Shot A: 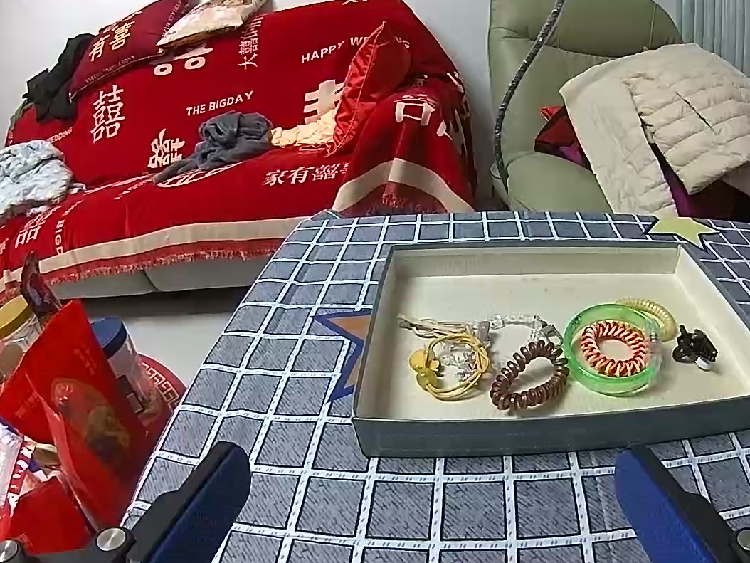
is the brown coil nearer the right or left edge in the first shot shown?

right

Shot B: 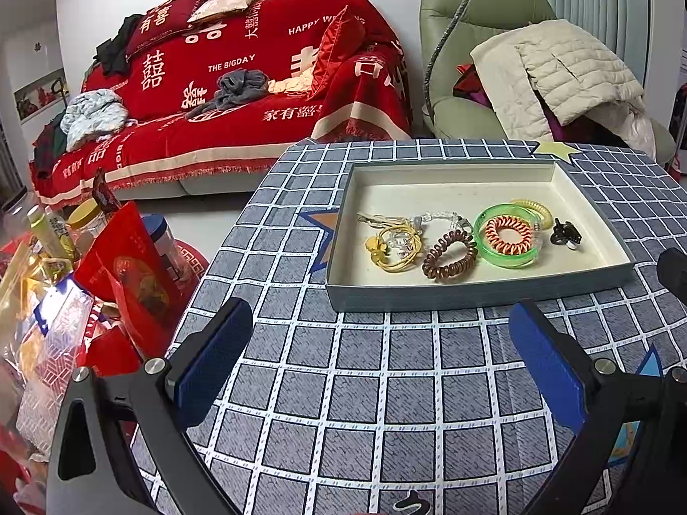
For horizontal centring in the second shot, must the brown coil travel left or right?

left

